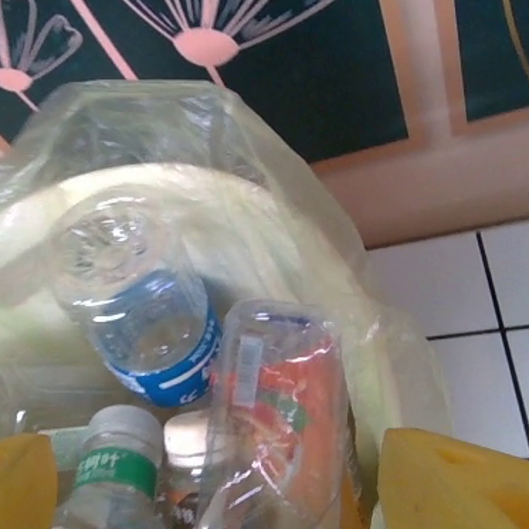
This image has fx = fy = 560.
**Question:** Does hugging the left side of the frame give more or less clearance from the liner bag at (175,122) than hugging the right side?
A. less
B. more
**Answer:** A. less

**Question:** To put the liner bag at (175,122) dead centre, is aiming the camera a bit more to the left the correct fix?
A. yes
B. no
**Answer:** A. yes

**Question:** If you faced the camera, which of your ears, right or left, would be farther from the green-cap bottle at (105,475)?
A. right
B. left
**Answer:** B. left

